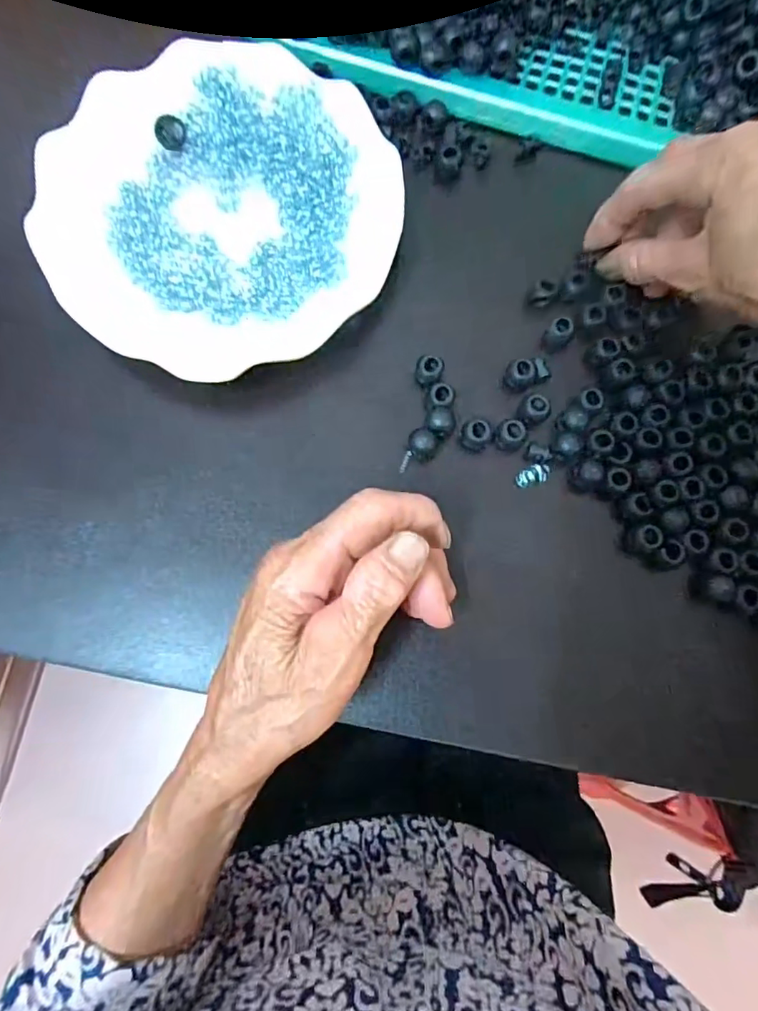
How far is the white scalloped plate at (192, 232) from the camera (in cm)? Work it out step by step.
Opposite edges: (26, 213), (405, 213)
Actual span ≈ 20.1 cm
Span in the image = 405 − 26 = 379 px
Focal length ≈ 540 px
Distance = focal length × actual span / span in the image = 540 × 20.1 / 379 = 28.6 cm
